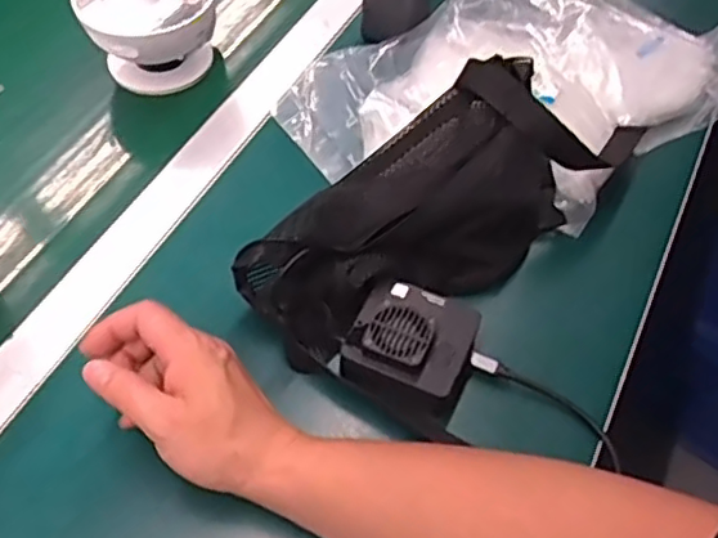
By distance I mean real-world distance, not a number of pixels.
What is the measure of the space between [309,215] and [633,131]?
11.16 inches

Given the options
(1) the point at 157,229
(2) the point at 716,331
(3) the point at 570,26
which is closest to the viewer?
(1) the point at 157,229

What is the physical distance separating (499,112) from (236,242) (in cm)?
21.5

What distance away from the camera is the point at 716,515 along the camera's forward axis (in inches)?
14.87

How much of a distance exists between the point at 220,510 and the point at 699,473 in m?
0.948

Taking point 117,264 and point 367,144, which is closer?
point 117,264

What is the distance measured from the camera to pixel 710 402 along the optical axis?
108.2cm

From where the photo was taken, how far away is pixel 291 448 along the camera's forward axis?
0.425m

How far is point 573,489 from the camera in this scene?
1.309 ft

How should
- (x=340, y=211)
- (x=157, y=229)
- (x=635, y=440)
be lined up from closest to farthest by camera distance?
1. (x=340, y=211)
2. (x=157, y=229)
3. (x=635, y=440)

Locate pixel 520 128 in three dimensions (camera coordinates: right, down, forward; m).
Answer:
(0.112, -0.098, 0.525)

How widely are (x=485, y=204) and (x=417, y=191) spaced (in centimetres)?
5.1

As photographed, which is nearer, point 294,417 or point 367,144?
point 294,417

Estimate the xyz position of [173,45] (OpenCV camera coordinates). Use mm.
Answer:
(-150, -180, 612)

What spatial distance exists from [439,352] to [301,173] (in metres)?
0.201

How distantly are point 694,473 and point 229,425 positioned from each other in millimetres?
986

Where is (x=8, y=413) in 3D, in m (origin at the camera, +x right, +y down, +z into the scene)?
(-0.225, 0.093, 0.486)

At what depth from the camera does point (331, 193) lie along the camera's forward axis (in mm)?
536

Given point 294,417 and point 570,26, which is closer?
point 294,417

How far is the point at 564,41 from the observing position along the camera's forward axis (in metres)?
0.657

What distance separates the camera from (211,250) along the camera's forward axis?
1.869ft

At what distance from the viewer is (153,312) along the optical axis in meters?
0.443

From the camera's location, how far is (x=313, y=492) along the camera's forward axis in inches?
16.43
